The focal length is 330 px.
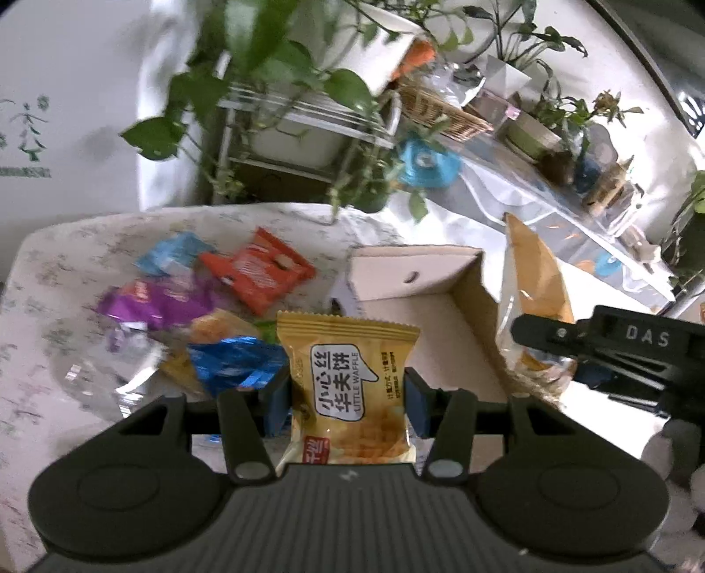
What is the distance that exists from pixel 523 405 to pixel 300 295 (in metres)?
0.296

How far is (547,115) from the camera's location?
59.2cm

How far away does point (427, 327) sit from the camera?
373 millimetres

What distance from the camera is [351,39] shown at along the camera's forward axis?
0.820 feet

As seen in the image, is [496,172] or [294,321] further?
[496,172]

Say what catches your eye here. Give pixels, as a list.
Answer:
- wire rack (323, 123)
- floral tablecloth (66, 264)

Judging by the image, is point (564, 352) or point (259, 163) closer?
point (564, 352)

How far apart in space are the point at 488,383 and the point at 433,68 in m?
0.470

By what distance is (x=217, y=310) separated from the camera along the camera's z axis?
0.288 m

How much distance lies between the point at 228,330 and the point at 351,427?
19.5 centimetres

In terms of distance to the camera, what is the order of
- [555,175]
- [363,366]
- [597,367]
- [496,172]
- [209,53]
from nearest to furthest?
[363,366] < [597,367] < [209,53] < [496,172] < [555,175]

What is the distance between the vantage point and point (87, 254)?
0.289 metres

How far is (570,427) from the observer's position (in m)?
0.067

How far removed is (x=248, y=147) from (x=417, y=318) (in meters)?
0.488

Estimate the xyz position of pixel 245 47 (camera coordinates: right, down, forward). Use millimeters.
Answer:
(-82, -198, 197)

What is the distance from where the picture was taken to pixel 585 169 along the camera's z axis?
0.656 metres

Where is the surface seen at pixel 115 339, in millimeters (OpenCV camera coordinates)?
(-195, 36, 223)

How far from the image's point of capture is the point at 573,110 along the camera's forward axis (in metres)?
0.562
